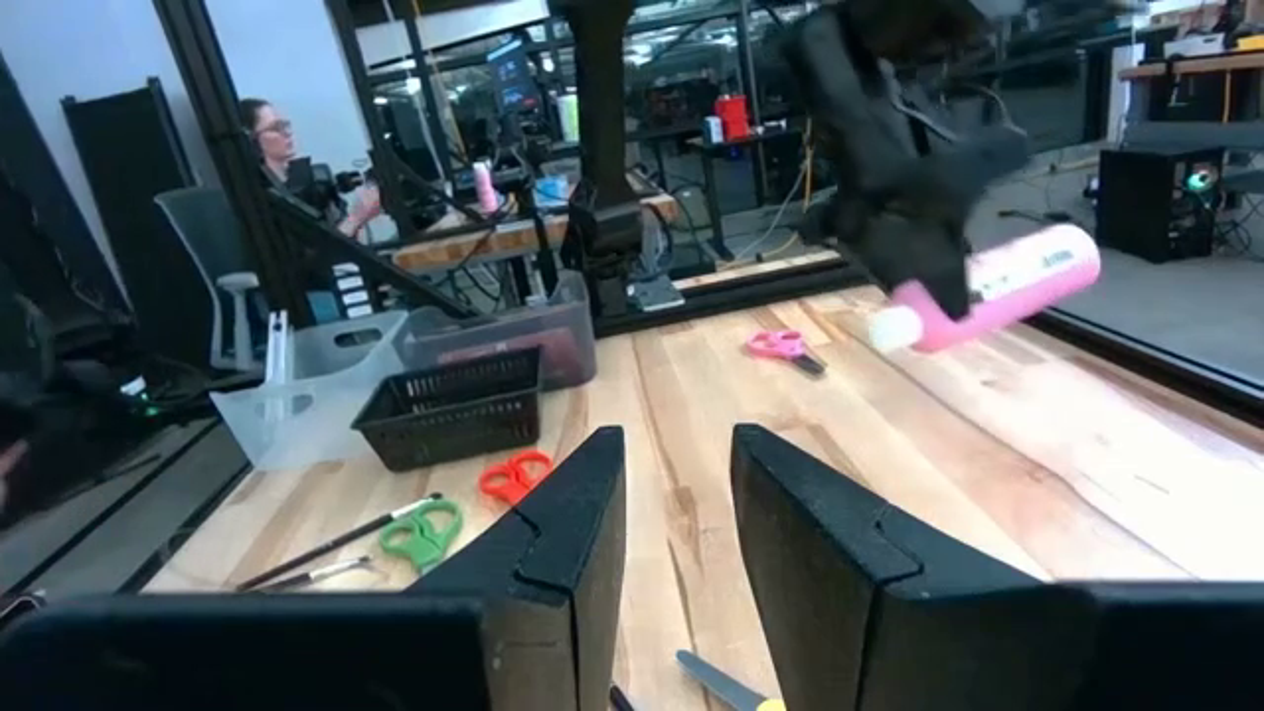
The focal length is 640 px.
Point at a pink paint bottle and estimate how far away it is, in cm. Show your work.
Pixel: (1029, 273)
Opposite edges: (870, 335), (1097, 249)
Apparent span = sqrt((1097 - 870)**2 + (335 - 249)**2) = 243 px
Actual span ~ 15.9 cm
Depth = focal length * actual span / apparent span = 640 * 15.9 / 243 = 41.9 cm
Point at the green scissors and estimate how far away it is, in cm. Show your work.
Pixel: (409, 540)
Opposite edges: (396, 555), (461, 514)
Apparent span = sqrt((461 - 396)**2 + (555 - 514)**2) = 77 px
Actual span ~ 4.9 cm
Depth = focal length * actual span / apparent span = 640 * 4.9 / 77 = 40.7 cm
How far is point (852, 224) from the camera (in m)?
0.424
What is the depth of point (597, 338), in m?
0.764
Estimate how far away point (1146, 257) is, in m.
2.793
